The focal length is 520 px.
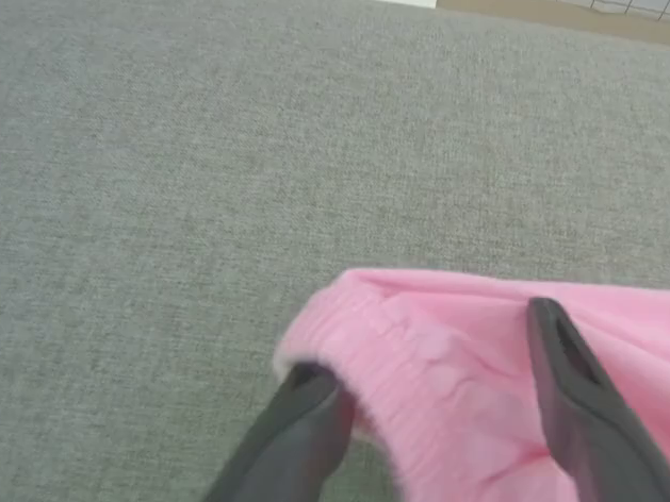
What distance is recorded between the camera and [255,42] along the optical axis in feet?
0.703

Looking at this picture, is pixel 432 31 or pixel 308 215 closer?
pixel 308 215

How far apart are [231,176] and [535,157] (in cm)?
10.3

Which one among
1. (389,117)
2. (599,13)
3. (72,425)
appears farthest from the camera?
(599,13)

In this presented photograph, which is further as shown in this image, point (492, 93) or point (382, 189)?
point (492, 93)

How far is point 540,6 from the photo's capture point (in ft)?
2.231

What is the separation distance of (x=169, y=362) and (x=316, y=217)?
0.193 ft

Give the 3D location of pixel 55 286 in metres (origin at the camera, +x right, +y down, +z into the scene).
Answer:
(-0.077, 0.010, 0.159)

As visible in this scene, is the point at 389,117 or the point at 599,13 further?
the point at 599,13

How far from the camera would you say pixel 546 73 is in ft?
0.663

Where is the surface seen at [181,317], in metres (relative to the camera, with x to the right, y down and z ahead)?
(-0.041, 0.018, 0.150)

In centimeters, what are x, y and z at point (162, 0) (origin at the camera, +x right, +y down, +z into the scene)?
(-7.0, -10.4, 23.3)

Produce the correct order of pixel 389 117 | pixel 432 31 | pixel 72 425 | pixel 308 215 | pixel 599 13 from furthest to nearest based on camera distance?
pixel 599 13, pixel 432 31, pixel 389 117, pixel 308 215, pixel 72 425

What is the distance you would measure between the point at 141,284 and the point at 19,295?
3.3 centimetres

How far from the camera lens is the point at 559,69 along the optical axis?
204mm

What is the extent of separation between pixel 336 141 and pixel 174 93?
6.2 cm

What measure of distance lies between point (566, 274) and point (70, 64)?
192mm

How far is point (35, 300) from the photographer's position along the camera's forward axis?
0.157 metres

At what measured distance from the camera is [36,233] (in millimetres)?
169

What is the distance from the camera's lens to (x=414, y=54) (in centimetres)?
20.9

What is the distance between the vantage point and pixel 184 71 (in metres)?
0.205

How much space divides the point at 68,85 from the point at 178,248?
8.6cm

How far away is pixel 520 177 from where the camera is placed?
0.171m
